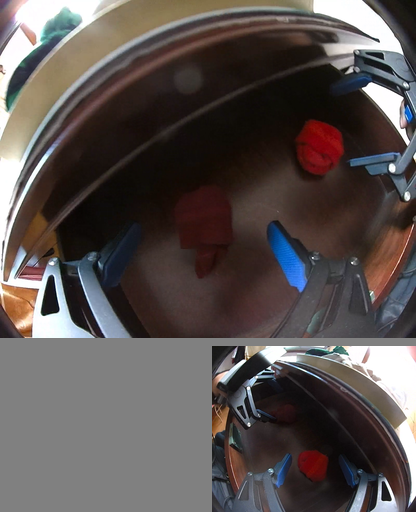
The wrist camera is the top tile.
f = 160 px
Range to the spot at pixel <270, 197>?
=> 18.2 cm.
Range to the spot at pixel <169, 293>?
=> 17.1 cm.
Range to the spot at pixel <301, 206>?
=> 17.0 cm.
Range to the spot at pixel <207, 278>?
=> 17.0 cm.
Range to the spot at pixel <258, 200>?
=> 18.5 cm.
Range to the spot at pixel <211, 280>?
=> 16.8 cm.
